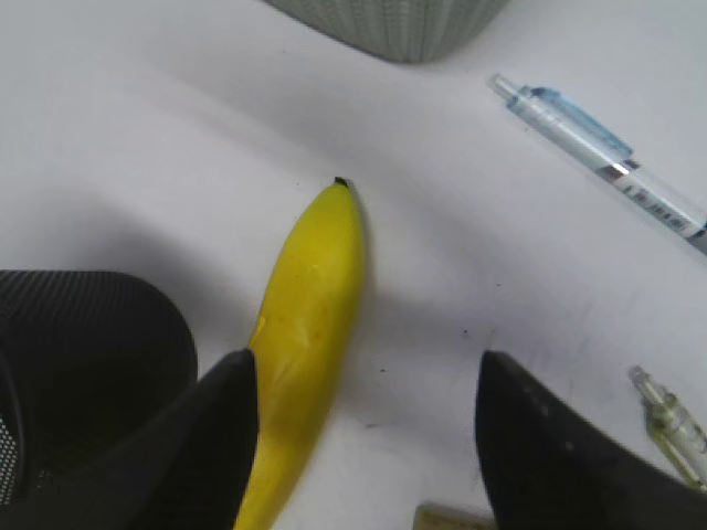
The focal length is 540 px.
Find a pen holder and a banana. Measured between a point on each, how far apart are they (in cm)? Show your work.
Pen holder: pixel (88, 354), depth ≈ 14.2 cm
Banana: pixel (314, 298), depth ≈ 18.6 cm
Difference in the image plane ≈ 5.6 cm
Depth difference = 18.6 - 14.2 = 4.4 cm
Distance = sqrt(difference in the image plane^2 + depth difference^2) = sqrt(5.6^2 + 4.4^2) = 7.1 cm
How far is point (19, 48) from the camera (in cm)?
23.0
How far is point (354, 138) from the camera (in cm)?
21.7
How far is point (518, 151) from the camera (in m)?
0.211
